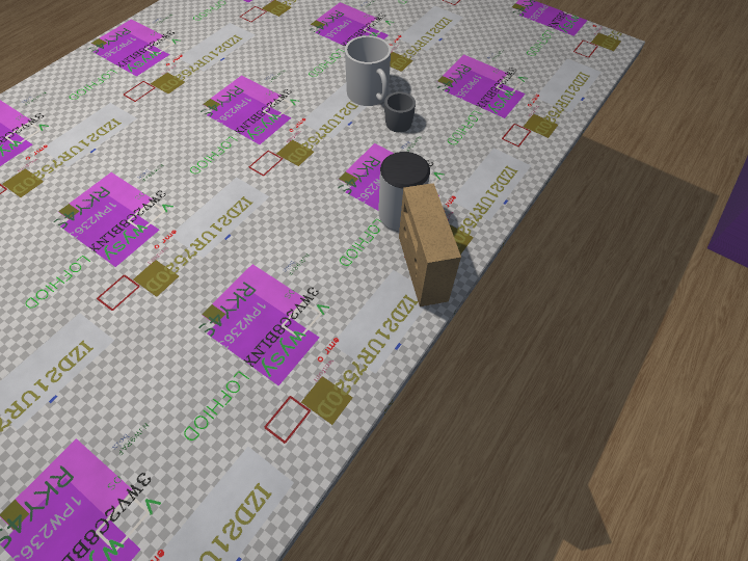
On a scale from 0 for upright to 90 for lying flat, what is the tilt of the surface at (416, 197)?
90 deg.
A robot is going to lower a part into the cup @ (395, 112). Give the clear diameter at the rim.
4.6 centimetres.
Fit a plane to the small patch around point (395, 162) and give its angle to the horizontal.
0 deg.
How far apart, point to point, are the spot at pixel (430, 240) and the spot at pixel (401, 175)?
12.8 centimetres.
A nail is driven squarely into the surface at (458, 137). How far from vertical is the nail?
0 deg.
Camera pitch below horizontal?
58 deg.
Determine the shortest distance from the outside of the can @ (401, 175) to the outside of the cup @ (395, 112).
15.5 centimetres.
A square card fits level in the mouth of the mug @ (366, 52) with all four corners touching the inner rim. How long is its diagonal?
7.5 centimetres.
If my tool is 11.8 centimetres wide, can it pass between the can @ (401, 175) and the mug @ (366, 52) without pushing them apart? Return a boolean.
True
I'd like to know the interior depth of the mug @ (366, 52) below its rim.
8.9 centimetres.
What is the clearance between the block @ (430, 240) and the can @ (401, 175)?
0.7 centimetres.
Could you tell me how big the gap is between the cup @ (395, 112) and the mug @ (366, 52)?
0.8 centimetres.
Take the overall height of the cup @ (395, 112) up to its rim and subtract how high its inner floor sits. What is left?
4.5 centimetres.
